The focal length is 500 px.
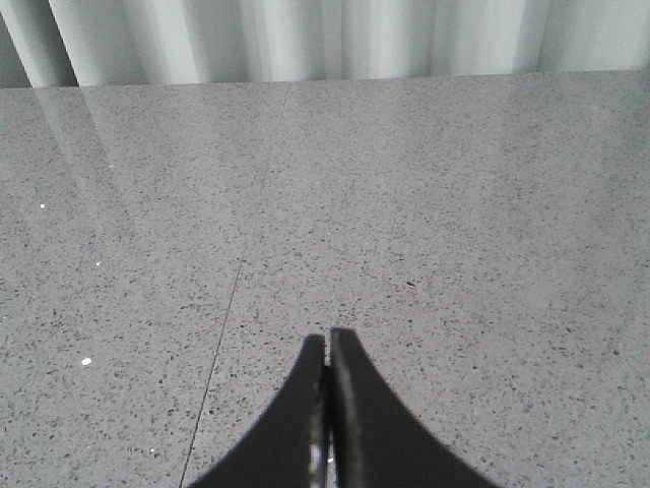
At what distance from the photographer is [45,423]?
278mm

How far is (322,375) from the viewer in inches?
3.61

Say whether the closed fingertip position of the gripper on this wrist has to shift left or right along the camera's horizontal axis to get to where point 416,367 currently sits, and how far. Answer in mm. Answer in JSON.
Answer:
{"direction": "right", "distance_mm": 53}

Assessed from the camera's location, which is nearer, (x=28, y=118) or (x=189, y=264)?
(x=189, y=264)

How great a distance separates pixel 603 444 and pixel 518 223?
179mm

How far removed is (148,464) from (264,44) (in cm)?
50.6

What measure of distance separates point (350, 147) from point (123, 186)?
218 mm

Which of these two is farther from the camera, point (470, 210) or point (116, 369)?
point (470, 210)

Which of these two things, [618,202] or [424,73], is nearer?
[618,202]

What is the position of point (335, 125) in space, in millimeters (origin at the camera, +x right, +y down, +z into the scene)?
(15, -114, 534)

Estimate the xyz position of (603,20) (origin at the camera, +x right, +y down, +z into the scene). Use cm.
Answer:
(32.7, -24.5, 58.4)

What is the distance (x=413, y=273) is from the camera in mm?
354

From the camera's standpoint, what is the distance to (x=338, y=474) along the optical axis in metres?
0.089

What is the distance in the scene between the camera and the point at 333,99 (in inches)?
23.07

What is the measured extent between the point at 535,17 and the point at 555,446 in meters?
0.508

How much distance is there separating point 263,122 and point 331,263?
0.798ft

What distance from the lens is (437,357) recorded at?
11.74 inches

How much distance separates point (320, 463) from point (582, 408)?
0.826 feet

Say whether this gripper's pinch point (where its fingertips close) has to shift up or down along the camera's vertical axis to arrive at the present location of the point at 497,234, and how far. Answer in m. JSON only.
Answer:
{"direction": "up", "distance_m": 0.030}

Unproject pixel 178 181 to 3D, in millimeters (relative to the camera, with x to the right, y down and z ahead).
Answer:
(-133, -47, 464)

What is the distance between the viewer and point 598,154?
463mm

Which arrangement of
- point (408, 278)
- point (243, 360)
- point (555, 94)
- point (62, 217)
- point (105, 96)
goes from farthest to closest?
point (105, 96), point (555, 94), point (62, 217), point (408, 278), point (243, 360)

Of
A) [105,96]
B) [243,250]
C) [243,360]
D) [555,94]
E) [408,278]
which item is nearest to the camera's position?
[243,360]

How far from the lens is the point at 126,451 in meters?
0.263

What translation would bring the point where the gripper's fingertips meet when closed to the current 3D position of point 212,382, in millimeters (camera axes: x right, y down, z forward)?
(-66, 56, 176)

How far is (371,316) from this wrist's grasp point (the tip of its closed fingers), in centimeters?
21.2

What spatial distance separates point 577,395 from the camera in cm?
27.5
